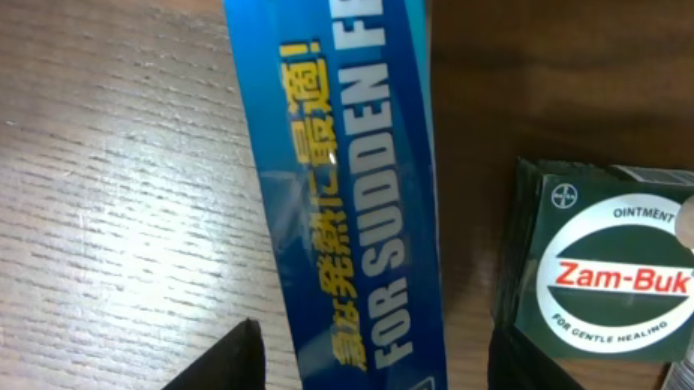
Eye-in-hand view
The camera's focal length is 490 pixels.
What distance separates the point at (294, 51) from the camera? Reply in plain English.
About 2.2 inches.
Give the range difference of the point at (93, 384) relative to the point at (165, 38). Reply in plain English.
Approximately 1.8 inches.
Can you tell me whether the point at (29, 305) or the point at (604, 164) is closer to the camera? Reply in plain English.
The closer one is the point at (604, 164).
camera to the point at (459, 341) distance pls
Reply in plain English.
Its depth is about 7.4 inches.
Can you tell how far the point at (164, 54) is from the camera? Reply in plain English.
Somewhere near 6.2 inches.
